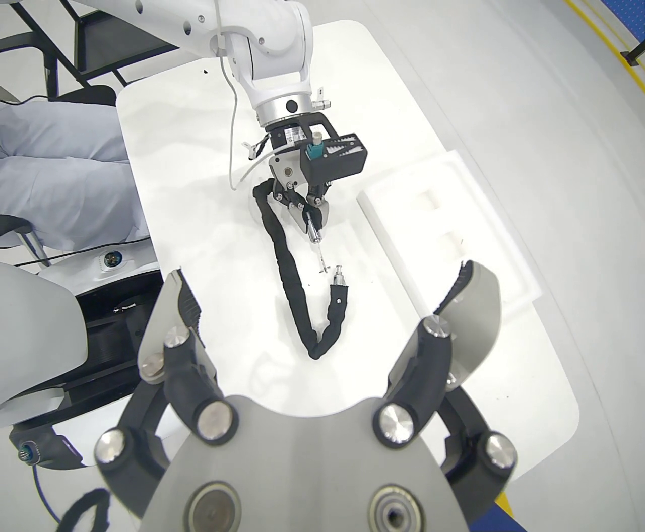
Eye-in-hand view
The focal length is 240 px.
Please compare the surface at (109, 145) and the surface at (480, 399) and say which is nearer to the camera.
the surface at (480, 399)
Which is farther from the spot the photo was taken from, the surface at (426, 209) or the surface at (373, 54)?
the surface at (373, 54)
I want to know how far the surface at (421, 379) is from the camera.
6.9 cm
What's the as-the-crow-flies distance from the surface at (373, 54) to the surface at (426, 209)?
39.8 cm
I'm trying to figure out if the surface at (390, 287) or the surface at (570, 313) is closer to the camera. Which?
the surface at (390, 287)
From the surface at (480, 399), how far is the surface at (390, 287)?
25.0 cm
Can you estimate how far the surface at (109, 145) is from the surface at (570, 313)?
186.2 cm
